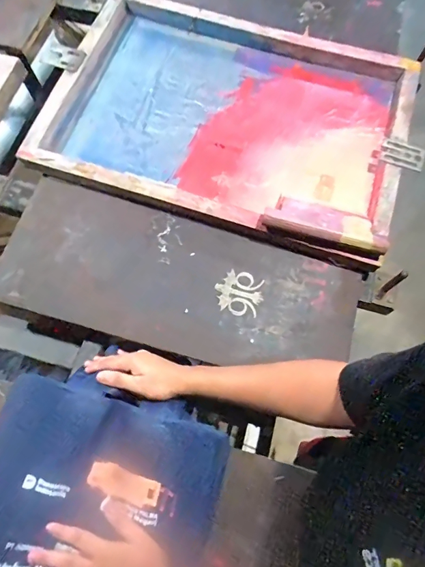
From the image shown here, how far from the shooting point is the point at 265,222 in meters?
0.626

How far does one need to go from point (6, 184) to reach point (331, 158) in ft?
2.045

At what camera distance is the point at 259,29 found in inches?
29.62

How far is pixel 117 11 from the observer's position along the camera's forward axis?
2.574 ft

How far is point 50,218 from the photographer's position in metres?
0.675

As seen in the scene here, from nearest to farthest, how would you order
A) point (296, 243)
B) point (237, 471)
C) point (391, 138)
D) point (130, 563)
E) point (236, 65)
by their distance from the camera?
1. point (130, 563)
2. point (237, 471)
3. point (296, 243)
4. point (391, 138)
5. point (236, 65)

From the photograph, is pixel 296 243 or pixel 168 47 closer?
pixel 296 243

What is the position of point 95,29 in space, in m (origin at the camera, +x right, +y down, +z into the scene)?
(-0.244, -0.529, 0.792)

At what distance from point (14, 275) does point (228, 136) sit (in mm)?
464

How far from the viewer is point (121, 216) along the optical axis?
67.5 centimetres

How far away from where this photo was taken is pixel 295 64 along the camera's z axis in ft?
2.566

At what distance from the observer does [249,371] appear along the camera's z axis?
0.530 m

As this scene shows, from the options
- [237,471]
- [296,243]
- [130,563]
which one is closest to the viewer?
[130,563]

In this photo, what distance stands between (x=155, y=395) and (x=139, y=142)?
1.568 ft

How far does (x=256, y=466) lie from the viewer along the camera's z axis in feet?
1.835

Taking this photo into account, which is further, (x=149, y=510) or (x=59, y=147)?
(x=59, y=147)

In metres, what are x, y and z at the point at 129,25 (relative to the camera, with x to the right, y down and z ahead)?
(-0.176, -0.549, 0.807)

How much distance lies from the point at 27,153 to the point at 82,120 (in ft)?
0.403

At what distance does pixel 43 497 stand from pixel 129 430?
136 millimetres

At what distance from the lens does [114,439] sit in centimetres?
54.6

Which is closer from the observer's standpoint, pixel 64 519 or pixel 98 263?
pixel 64 519

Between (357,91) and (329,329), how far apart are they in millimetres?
490

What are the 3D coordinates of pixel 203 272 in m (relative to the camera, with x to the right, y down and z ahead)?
(-0.015, -0.019, 0.650)
